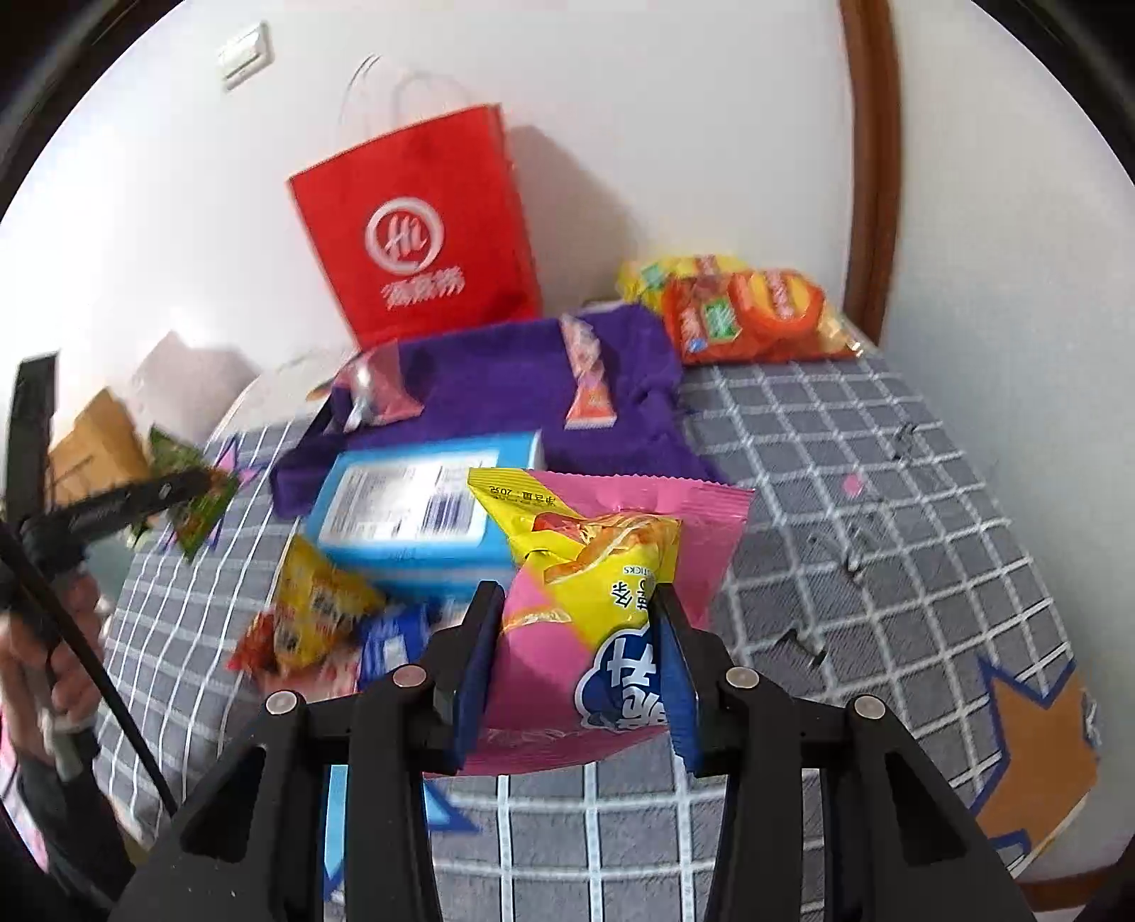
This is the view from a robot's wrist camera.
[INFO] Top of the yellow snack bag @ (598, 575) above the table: 136 mm
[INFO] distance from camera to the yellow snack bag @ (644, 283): 437 mm
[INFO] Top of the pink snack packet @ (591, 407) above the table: 44 mm
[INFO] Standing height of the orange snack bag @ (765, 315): 67 mm
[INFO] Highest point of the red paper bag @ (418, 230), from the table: 255 mm
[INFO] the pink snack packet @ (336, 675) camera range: 219 mm
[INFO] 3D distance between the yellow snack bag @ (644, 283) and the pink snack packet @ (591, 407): 186 mm
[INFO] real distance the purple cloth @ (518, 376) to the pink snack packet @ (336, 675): 309 mm
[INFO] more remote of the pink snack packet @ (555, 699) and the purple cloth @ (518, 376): the purple cloth
